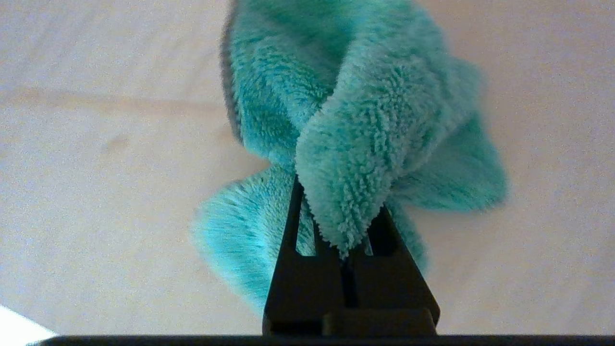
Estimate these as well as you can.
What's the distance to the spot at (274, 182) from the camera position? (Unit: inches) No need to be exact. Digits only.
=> 5
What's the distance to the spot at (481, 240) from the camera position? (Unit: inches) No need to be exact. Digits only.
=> 5
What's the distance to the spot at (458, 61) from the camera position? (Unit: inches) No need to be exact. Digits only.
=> 5
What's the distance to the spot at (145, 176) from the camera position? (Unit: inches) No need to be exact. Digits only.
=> 6
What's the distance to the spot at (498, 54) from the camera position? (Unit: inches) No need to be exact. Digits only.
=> 5
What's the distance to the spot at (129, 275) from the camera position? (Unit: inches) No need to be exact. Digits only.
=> 6
